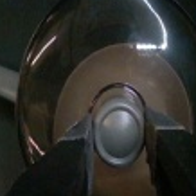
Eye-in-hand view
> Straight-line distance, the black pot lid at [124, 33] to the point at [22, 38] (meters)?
0.205 m
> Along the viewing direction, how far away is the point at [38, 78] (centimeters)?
15.3 cm
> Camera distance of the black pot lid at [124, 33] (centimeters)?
14.7 cm
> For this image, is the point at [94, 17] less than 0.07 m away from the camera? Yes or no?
No
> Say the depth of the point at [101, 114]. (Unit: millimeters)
126 mm
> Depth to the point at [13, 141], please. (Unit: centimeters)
28.9 cm
